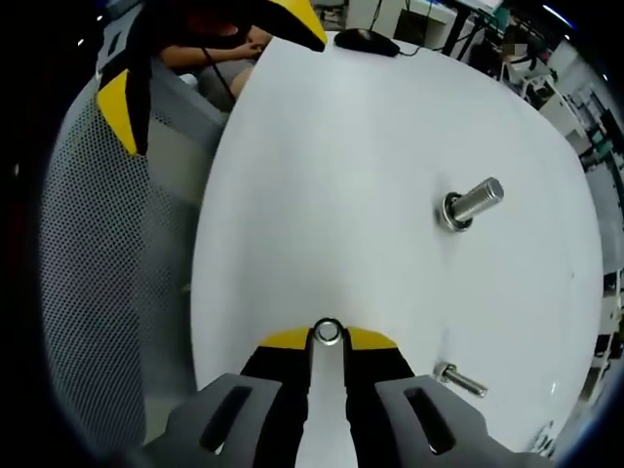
Quick sanity check: the small silver metal washer at (328,331) more than 12 inches out from the camera? Return JSON. -> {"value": false}
Please tell me the depth of the spot at (430,257) as seen from the camera. Measure in inches. Round it. Return JSON. -> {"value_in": 6}
Tell which is farther away: the spot at (299,318) or the spot at (367,151). Return JSON. -> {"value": "spot at (367,151)"}
